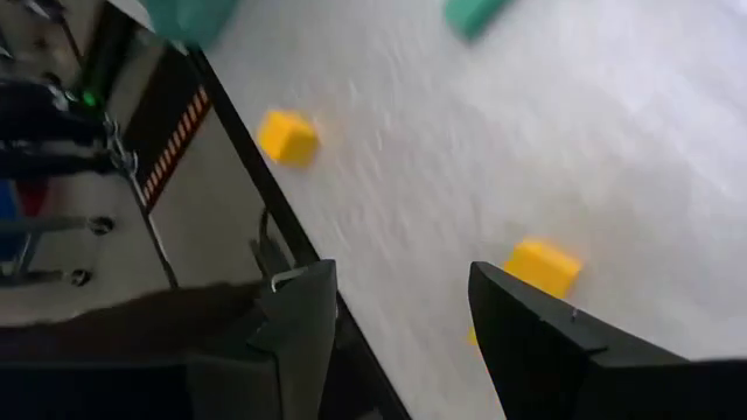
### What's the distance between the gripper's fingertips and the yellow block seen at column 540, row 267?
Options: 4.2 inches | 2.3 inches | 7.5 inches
4.2 inches

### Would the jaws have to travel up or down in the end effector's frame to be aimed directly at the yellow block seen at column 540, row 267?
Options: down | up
down

